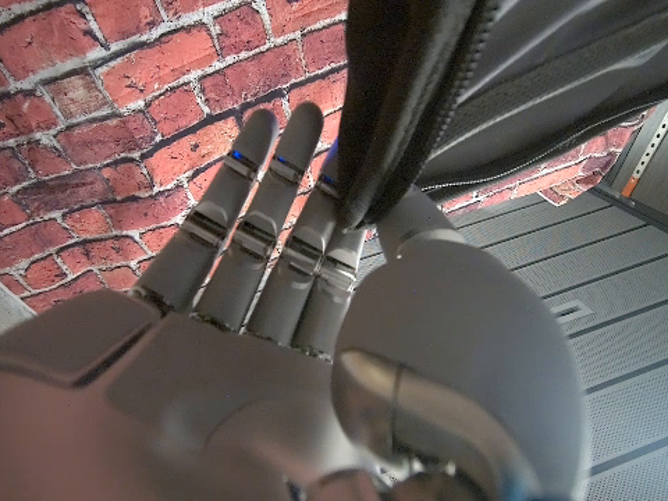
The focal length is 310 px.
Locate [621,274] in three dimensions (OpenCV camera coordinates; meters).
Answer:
(1.410, 0.116, 1.691)

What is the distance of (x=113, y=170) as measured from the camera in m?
0.537

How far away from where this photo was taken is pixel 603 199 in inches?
82.69

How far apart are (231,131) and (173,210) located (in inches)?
7.48

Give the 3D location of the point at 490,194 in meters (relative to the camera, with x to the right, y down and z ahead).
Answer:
(0.422, -0.141, 0.902)

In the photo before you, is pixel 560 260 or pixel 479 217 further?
pixel 479 217

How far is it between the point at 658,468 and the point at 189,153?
5.483ft

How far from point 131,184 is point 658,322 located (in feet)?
6.762

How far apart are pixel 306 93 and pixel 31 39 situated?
42.8 cm

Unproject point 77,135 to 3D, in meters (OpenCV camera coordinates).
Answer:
(-0.444, -0.183, 0.496)

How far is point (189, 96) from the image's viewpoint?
521mm

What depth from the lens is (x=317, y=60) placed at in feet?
1.906

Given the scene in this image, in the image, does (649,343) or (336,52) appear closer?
(336,52)

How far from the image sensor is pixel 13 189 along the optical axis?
53.5 centimetres

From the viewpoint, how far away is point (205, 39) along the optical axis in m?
0.492

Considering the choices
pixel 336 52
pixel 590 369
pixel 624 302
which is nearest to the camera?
pixel 336 52

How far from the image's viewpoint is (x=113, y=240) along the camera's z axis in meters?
0.620

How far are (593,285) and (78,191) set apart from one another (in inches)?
82.19

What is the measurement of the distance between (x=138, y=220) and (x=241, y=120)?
28.2 cm

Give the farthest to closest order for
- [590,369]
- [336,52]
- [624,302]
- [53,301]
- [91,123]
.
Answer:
[624,302] > [590,369] > [53,301] > [336,52] > [91,123]

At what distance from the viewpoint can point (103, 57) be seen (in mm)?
433

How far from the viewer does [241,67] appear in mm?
536

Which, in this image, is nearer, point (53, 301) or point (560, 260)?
point (53, 301)
